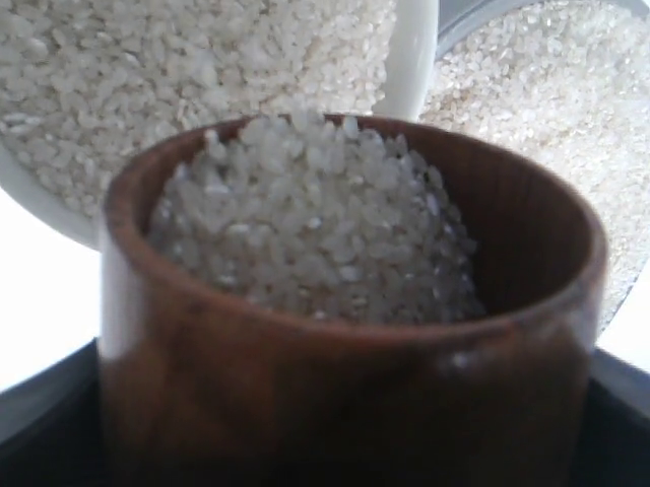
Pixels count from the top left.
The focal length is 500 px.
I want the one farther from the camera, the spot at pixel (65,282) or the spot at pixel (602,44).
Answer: The more distant is the spot at pixel (602,44).
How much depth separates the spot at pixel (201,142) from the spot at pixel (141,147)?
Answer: Just about 3.2 cm.
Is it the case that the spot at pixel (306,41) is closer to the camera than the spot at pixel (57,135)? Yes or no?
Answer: No
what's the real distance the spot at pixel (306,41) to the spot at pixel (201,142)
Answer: Straight line: 6.4 cm.
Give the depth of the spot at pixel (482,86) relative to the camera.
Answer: Depth: 18.6 cm.
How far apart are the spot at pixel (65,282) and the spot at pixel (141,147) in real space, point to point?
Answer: I get 8.1 cm.
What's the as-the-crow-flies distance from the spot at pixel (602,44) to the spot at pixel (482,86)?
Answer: Just about 6.4 cm.
